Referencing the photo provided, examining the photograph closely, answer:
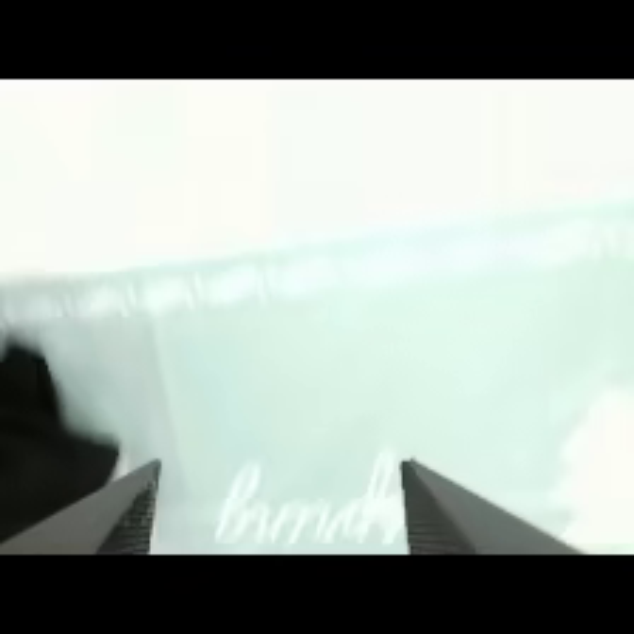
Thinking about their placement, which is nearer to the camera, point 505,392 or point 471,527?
point 471,527

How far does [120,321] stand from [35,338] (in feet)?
0.174

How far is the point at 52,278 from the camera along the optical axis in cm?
34.5

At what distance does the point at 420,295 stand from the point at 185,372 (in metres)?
0.126

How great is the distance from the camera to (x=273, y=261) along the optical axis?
31.1 cm

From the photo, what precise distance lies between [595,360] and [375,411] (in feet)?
0.324

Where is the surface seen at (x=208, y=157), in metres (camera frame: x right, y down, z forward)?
(-0.032, -0.094, 0.311)

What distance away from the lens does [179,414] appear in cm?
34.4

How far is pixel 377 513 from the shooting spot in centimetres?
32.5

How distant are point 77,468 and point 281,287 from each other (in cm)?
15.8

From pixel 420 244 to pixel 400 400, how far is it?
0.073 meters

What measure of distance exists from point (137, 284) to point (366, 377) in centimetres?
12.6

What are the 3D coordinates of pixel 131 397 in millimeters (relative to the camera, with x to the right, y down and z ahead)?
(-77, 24, 348)

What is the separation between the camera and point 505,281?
0.284 meters

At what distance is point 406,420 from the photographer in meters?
0.307

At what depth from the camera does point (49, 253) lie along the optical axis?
0.342m

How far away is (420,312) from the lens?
29.6cm

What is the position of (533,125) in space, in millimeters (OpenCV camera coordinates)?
(107, -94, 271)

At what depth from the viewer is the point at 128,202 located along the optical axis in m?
0.326

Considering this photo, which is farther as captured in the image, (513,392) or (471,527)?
(513,392)
